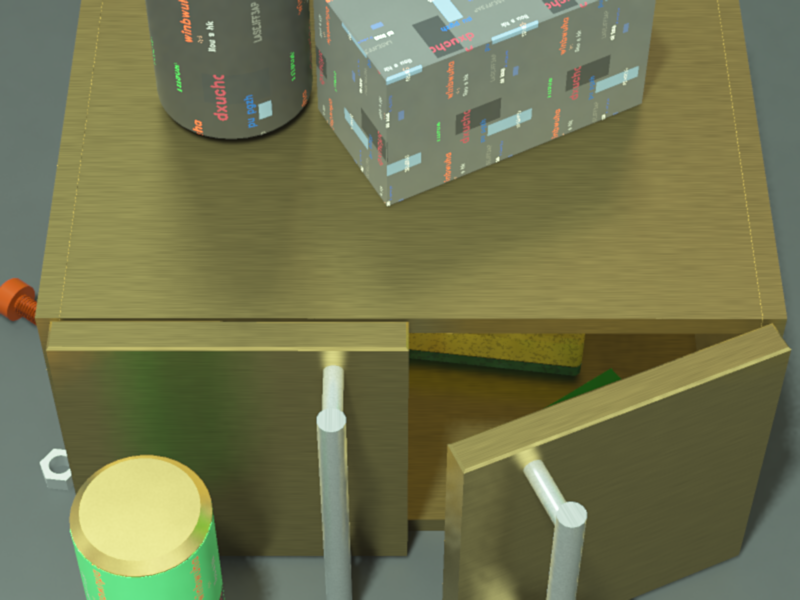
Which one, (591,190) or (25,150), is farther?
(25,150)

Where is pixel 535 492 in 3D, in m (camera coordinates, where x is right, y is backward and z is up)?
(0.052, -0.762, -0.073)

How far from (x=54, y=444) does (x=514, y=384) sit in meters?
0.21

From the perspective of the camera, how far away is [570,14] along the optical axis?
2.549 feet

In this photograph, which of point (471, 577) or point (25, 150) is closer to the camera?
point (471, 577)

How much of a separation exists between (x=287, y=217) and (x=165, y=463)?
0.12 meters

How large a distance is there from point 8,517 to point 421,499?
186 millimetres

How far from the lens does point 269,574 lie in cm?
87.9

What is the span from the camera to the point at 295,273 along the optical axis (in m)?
0.79

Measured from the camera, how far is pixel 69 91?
0.85 meters

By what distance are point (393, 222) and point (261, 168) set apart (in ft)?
0.20

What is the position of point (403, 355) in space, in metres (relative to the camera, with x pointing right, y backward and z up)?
(0.001, -0.766, -0.021)

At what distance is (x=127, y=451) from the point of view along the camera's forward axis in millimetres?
817

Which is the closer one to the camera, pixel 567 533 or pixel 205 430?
pixel 567 533

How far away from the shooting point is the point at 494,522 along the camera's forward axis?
76.6 cm

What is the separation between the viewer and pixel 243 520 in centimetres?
85.8

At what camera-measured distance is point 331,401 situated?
2.495 ft
